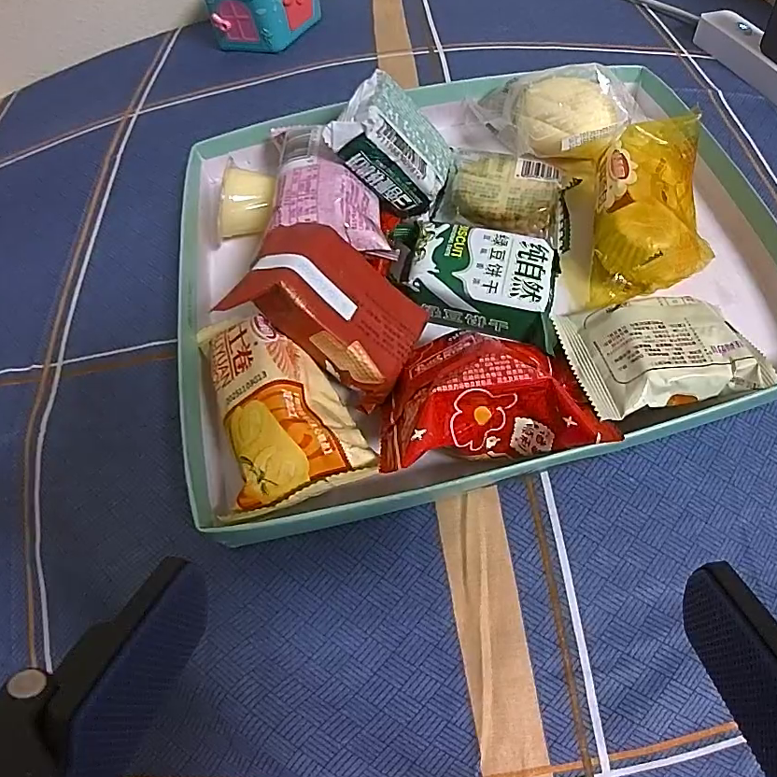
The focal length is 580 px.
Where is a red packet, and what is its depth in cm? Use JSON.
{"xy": [308, 281], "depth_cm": 20.4}
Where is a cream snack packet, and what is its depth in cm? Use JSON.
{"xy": [292, 437], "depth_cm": 19.6}
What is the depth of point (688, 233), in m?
0.242
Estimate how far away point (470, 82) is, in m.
0.309
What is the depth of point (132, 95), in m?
0.382
